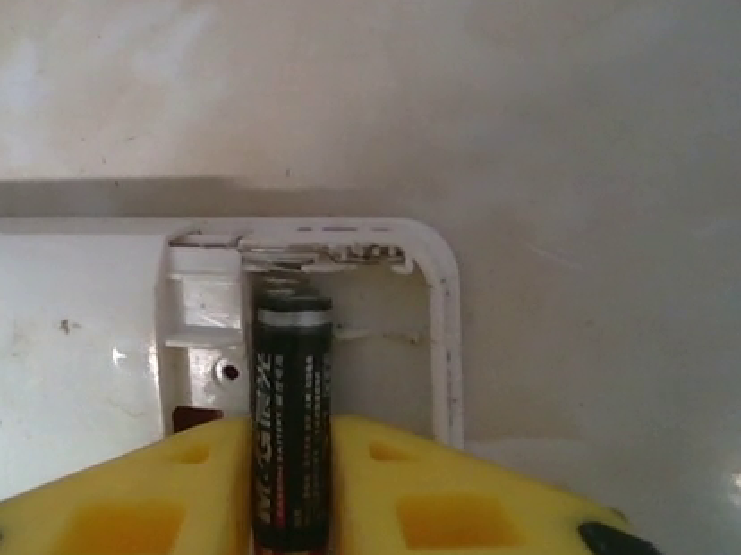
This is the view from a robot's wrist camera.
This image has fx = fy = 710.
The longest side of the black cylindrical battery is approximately three centimetres.
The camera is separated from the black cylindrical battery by nine centimetres.
